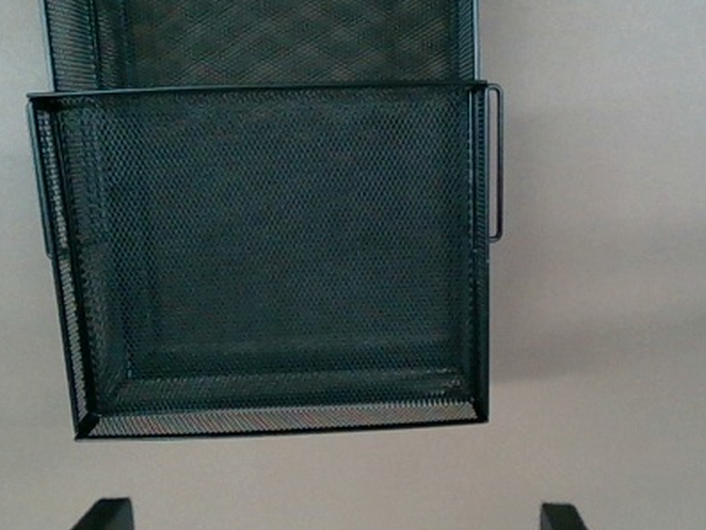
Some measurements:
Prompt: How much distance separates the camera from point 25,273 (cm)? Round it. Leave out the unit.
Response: 55

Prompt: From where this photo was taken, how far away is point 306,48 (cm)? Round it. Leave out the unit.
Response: 51

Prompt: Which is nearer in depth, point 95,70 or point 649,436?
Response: point 95,70

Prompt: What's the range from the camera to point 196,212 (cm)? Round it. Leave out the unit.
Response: 50

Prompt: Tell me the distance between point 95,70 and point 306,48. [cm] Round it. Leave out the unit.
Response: 15

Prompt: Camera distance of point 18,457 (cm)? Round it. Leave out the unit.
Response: 58

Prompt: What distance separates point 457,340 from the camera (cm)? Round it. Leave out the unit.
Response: 50

